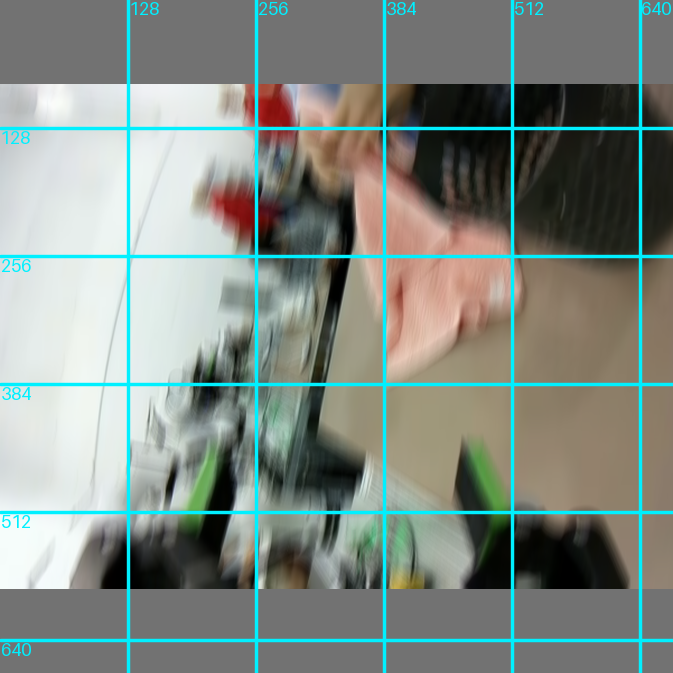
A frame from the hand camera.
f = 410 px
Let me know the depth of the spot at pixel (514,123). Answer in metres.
about 0.40m

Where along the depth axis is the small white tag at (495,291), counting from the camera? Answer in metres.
about 0.56m

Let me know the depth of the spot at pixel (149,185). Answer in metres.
about 4.19m

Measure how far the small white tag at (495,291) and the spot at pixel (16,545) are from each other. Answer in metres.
about 4.18m

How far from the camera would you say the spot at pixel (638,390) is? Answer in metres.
about 0.31m

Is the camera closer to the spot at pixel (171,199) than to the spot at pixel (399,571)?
no

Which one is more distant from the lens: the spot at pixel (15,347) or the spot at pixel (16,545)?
the spot at pixel (15,347)

